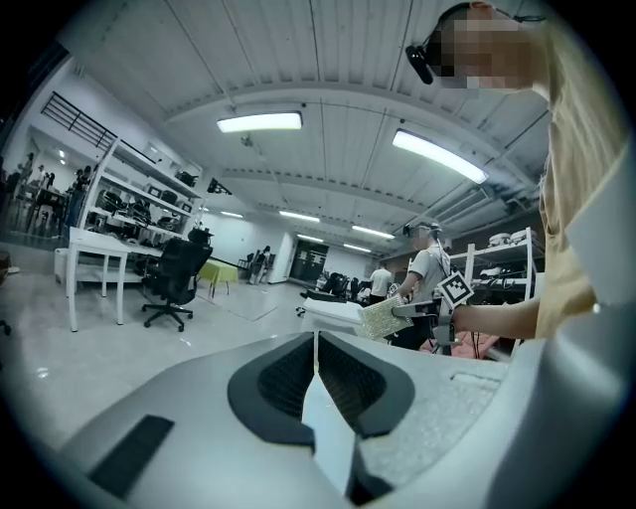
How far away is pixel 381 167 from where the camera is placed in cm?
224.4

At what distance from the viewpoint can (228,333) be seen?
1.680m

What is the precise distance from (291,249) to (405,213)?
153.62 inches

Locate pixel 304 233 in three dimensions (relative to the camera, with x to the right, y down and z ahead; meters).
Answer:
(-0.494, -0.816, 5.204)

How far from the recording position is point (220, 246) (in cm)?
510.6

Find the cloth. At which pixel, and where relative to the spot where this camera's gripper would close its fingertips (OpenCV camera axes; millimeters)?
[382, 317], offset (153, 103, 241)

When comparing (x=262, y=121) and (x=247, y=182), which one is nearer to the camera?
(x=262, y=121)

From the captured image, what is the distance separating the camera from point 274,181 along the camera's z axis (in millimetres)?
3218

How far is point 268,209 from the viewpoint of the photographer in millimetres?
5038

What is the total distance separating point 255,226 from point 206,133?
338.1cm

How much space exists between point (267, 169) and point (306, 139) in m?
1.445

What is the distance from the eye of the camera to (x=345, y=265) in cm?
514.8

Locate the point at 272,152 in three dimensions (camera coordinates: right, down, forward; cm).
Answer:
(-88.3, -200.3, 249.5)

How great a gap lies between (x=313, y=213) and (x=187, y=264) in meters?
4.145

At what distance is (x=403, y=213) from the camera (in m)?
3.403

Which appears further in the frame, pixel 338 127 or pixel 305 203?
pixel 305 203

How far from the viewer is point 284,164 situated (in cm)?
281.6
